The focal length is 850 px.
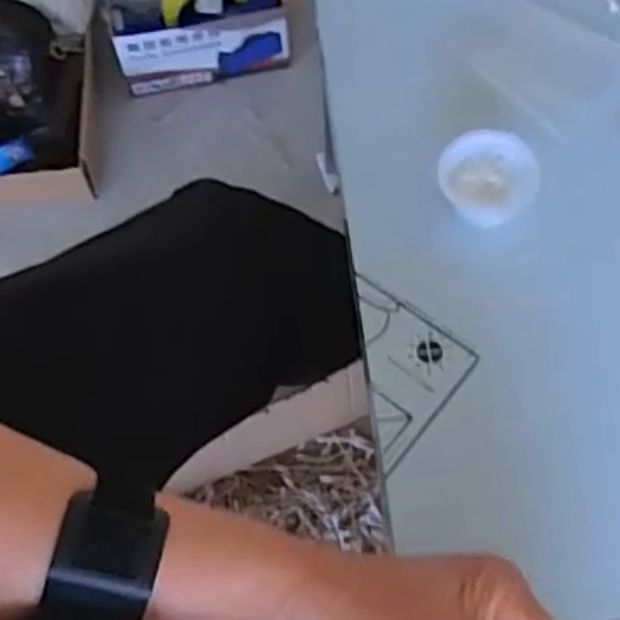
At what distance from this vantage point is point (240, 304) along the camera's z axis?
64.7cm

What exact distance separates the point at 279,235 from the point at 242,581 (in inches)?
13.00

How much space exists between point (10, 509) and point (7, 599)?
3.1cm

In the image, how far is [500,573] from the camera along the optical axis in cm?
31.7

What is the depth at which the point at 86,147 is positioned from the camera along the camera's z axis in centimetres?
109.7

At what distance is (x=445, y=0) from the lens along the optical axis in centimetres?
55.8

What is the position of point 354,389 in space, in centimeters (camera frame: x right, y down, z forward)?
(4.2, 7.5, 79.7)

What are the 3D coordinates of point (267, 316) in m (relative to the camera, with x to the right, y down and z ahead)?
(-0.033, 0.006, 0.663)

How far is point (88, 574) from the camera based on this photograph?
0.943ft

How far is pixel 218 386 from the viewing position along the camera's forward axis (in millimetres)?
703

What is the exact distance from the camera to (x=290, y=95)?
1.10 meters

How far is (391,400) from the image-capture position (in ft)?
1.44

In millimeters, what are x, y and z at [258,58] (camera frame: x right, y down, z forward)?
(-63, -314, 1099)

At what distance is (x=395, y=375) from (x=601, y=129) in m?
0.20

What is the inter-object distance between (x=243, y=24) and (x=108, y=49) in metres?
0.17

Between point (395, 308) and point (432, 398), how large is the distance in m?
0.05

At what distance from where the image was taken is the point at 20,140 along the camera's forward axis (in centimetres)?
99.2

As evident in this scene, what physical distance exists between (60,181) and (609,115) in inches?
26.52
